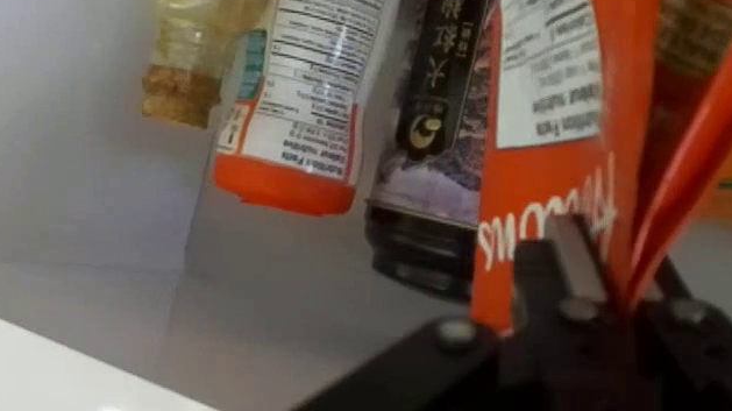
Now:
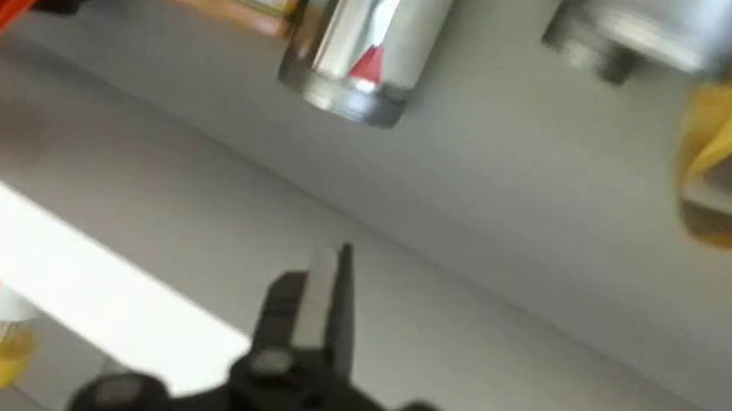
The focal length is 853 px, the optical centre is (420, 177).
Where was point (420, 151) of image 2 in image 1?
out of view
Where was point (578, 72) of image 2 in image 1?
out of view
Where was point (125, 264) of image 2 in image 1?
out of view
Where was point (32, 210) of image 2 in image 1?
out of view
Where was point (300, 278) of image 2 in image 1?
on the gripper
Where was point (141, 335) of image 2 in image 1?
out of view
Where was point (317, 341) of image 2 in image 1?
on the gripper
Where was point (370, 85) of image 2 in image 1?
out of view
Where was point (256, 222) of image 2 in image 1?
out of view
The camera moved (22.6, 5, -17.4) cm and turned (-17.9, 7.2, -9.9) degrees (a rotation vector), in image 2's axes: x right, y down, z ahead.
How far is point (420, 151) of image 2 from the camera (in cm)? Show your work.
Match in image 1: out of view, so can't triangulate
Depth by eye ~ 52.5 cm
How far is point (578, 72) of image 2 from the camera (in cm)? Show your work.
Match in image 1: out of view, so can't triangulate
Depth by eye ~ 47.2 cm
